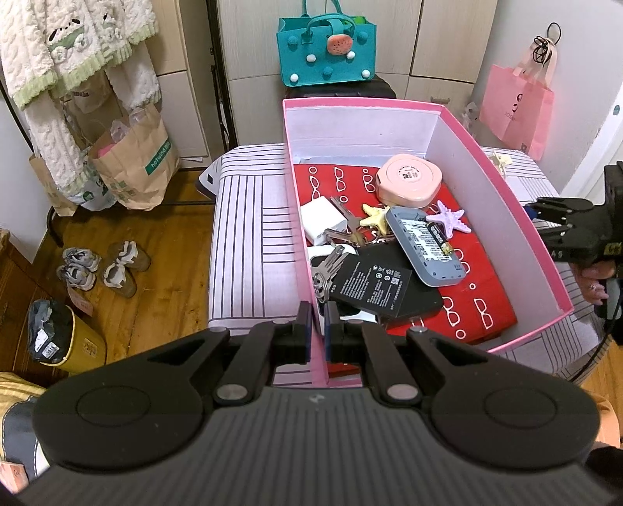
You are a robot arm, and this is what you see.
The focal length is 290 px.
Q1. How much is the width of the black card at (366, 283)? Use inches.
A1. 2.5 inches

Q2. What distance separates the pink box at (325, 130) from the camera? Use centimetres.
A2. 33.3 centimetres

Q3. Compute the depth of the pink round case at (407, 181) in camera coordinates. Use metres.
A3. 0.316 metres

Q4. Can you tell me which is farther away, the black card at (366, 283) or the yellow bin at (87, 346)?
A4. The yellow bin

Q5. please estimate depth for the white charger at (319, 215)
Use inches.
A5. 11.7 inches

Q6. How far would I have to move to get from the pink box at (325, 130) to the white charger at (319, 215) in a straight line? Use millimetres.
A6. 112 millimetres

